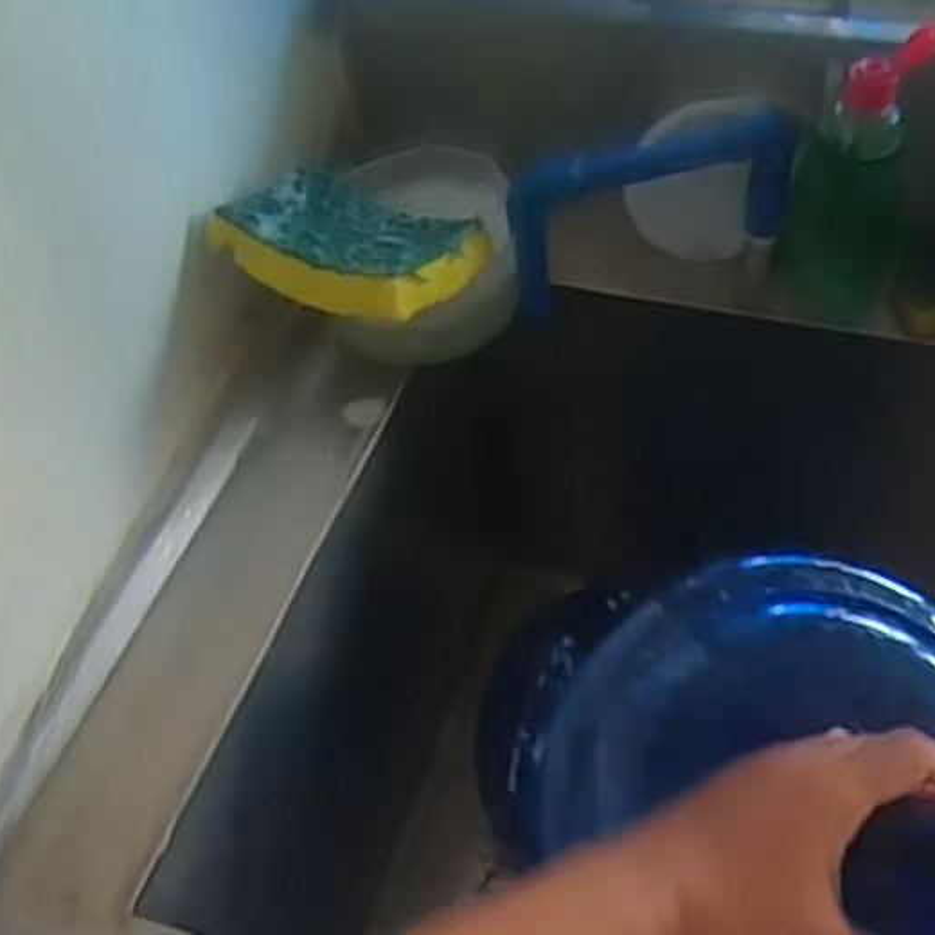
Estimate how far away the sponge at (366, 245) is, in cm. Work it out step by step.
Opposite edges: (213, 209), (464, 289)
Actual size ≈ 15.6 cm
Apparent size = sqrt((464 - 213)^2 + (289 - 209)^2) = 263 px
Focal length ≈ 1050 px
Distance = focal length * actual size / apparent size = 1050 * 15.6 / 263 = 62.3 cm
